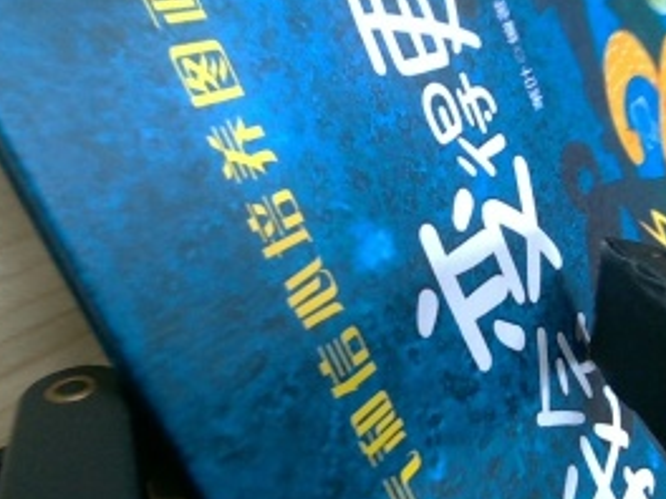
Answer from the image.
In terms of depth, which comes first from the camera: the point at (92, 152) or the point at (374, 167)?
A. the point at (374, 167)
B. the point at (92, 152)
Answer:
B. the point at (92, 152)
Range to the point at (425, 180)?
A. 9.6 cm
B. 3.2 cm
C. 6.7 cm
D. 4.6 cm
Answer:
A. 9.6 cm
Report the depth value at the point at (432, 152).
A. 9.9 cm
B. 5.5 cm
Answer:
A. 9.9 cm
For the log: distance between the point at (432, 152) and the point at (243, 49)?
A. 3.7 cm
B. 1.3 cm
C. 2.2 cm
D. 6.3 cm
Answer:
A. 3.7 cm
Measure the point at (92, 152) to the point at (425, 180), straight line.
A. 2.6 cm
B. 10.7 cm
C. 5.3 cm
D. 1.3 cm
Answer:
C. 5.3 cm
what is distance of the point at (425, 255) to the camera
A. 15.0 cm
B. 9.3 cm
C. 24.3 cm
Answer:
B. 9.3 cm
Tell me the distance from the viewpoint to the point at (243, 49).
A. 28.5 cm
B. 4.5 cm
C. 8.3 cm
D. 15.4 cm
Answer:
C. 8.3 cm
